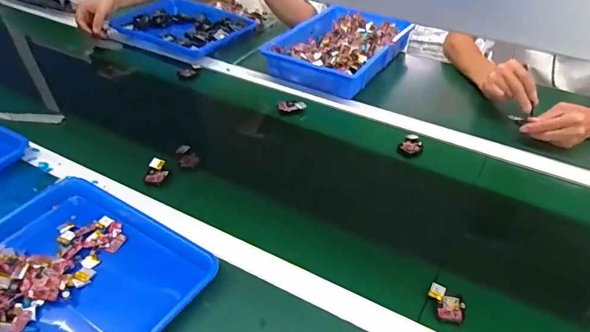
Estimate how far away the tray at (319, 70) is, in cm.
100.8
